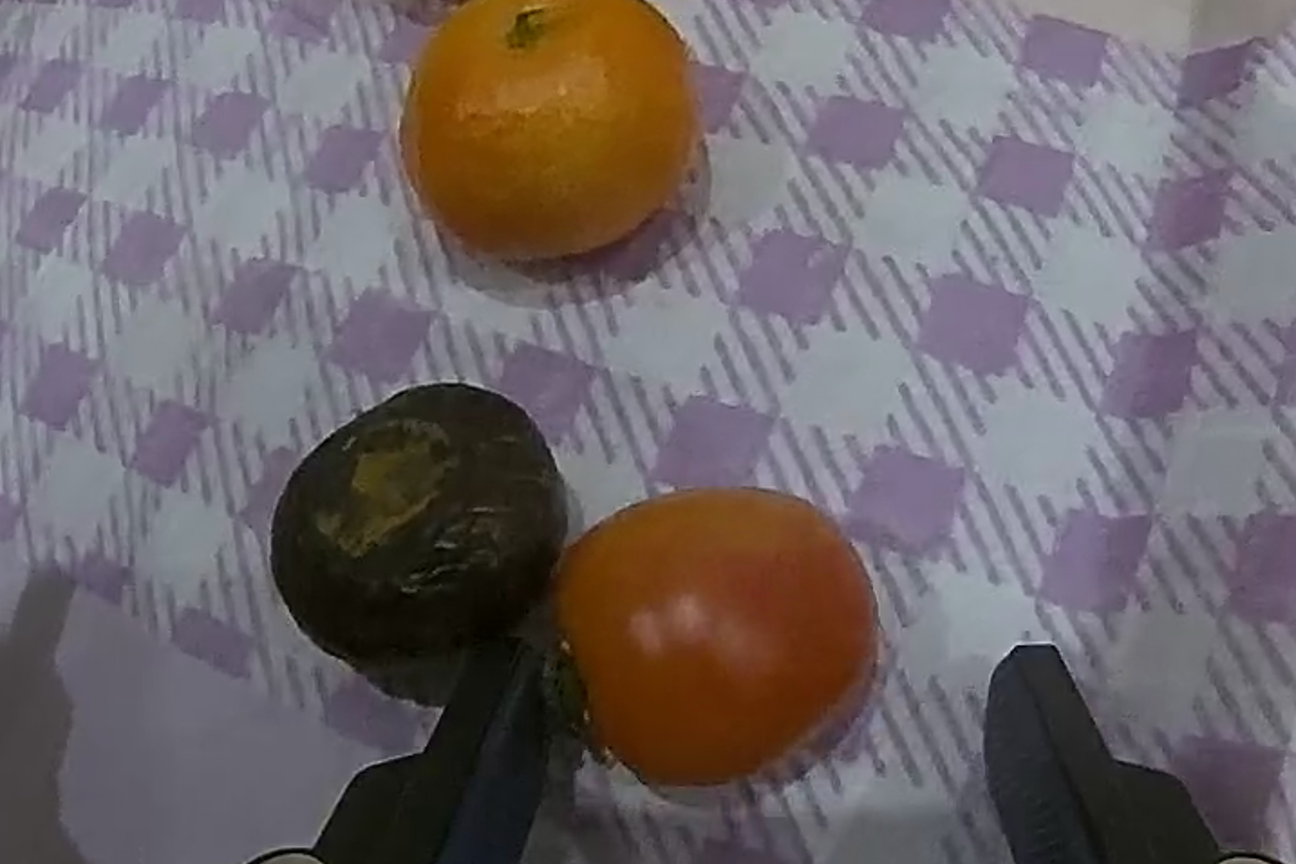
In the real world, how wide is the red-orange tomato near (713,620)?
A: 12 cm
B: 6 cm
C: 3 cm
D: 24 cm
C
